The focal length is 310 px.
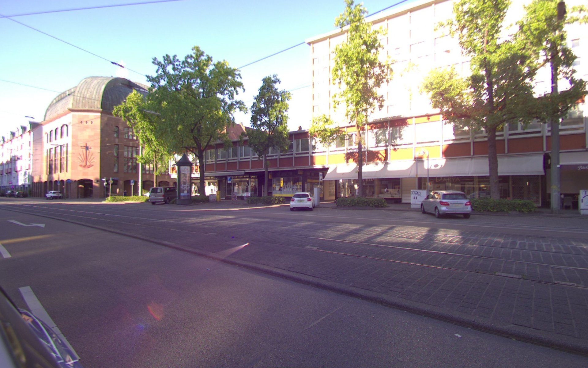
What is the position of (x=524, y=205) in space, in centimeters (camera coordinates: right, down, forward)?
(1419, 135, 1846)

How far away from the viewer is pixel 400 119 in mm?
27962

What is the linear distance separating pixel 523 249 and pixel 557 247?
2.68 ft

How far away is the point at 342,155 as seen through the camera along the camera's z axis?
3164cm

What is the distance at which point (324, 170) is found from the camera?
116 ft

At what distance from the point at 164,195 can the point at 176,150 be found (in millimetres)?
5165

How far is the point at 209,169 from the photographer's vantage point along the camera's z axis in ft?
144

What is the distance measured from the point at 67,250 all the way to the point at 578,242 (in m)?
13.1

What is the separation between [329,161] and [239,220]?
20.0 m

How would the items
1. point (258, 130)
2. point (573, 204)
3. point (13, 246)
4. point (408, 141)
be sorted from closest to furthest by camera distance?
point (13, 246) → point (573, 204) → point (258, 130) → point (408, 141)

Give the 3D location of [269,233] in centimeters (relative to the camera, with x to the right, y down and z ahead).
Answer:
(-63, 157, 976)

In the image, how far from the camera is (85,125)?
187 feet

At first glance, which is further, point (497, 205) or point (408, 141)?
point (408, 141)

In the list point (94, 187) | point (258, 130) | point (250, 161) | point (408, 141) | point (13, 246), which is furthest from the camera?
point (94, 187)

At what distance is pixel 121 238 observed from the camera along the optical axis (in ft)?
30.1

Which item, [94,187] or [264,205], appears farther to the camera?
[94,187]

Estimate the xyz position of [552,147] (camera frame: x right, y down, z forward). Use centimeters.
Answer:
(1845, -238, 2145)

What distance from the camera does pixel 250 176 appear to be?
42663mm

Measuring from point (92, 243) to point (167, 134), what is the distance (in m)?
31.8

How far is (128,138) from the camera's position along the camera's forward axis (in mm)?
62461

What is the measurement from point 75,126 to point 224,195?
3370 cm

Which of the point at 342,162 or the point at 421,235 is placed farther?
the point at 342,162

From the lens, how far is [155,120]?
36171mm
